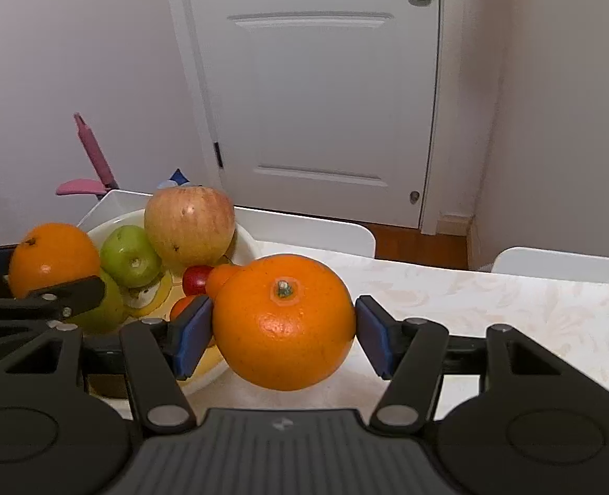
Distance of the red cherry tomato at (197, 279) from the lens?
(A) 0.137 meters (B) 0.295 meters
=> (B) 0.295 meters
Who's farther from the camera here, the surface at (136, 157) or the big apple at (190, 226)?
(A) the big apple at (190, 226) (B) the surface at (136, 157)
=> (B) the surface at (136, 157)
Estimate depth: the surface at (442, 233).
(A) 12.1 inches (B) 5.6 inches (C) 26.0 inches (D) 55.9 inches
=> (D) 55.9 inches
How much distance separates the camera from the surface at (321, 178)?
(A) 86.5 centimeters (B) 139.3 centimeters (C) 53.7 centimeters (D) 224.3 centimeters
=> (B) 139.3 centimeters
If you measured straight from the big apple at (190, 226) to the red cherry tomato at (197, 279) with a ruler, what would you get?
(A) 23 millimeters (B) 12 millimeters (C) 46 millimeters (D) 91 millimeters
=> (C) 46 millimeters
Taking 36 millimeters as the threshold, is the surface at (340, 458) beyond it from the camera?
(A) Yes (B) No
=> (A) Yes
